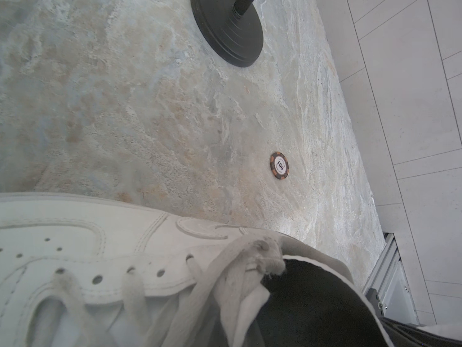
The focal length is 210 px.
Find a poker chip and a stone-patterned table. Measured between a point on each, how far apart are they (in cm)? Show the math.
Poker chip: at (279, 164), depth ≈ 31.0 cm
Stone-patterned table: at (107, 110), depth ≈ 17.7 cm
Gap across the image ≈ 17.6 cm
Depth gap = 31.0 - 17.7 = 13.3 cm
Straight-line distance = √(gap across the image² + depth gap²) = √(17.6² + 13.3²) = 22.1 cm
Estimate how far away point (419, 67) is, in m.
0.438
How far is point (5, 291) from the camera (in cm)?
8.9
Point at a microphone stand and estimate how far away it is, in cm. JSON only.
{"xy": [229, 30], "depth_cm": 26.6}
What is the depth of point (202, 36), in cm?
25.4
